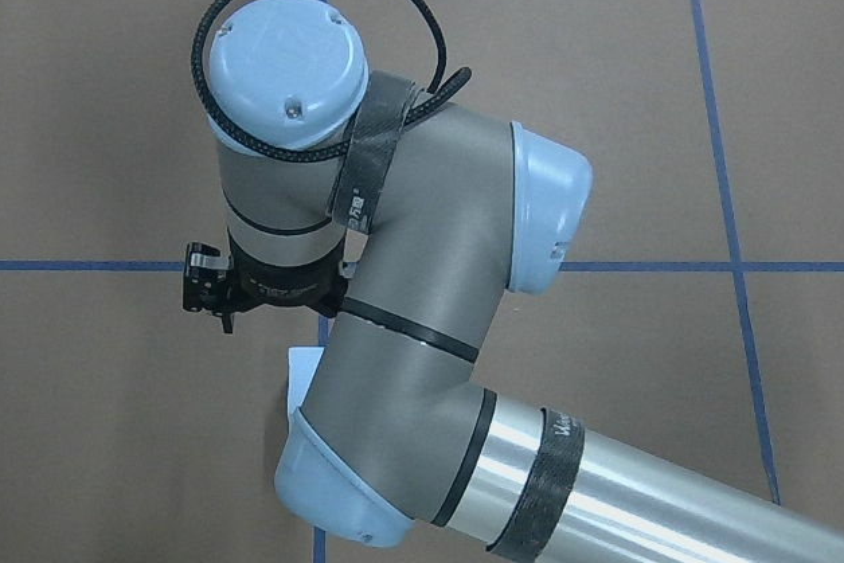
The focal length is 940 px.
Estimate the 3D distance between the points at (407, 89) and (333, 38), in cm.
4.5
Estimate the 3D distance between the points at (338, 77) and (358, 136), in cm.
2.8
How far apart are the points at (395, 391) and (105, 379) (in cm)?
47.5
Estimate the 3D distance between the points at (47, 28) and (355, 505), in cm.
75.9
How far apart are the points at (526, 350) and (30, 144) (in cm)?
53.1
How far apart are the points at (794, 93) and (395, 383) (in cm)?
75.1
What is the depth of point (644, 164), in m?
0.943
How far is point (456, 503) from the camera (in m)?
0.458
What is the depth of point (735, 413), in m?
0.854
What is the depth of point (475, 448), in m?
0.449
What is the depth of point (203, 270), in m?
0.649
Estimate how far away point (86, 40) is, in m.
0.986
